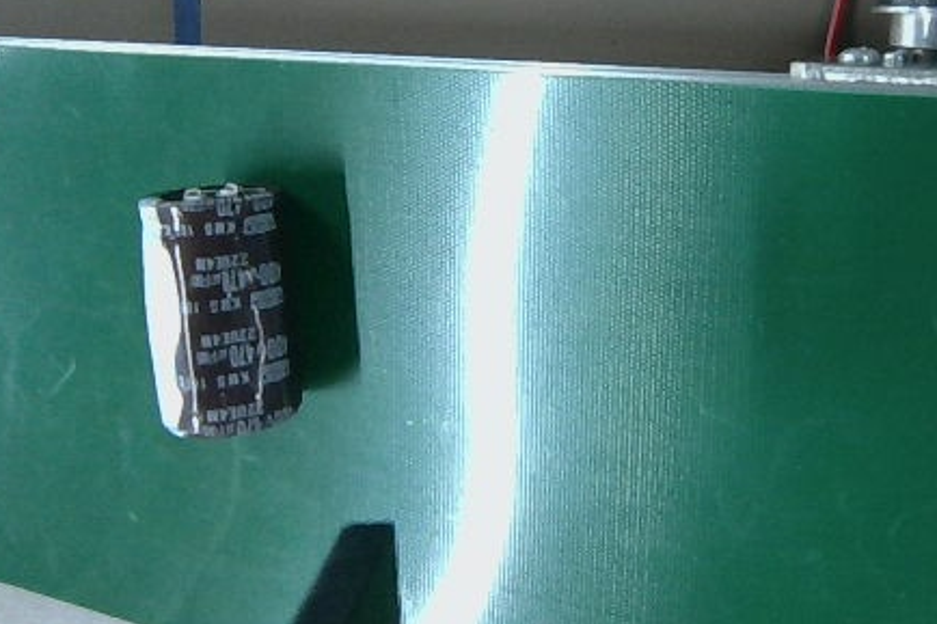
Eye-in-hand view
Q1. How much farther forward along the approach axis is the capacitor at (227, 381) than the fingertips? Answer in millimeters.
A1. 61 millimeters

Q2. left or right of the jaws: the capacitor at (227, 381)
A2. Left

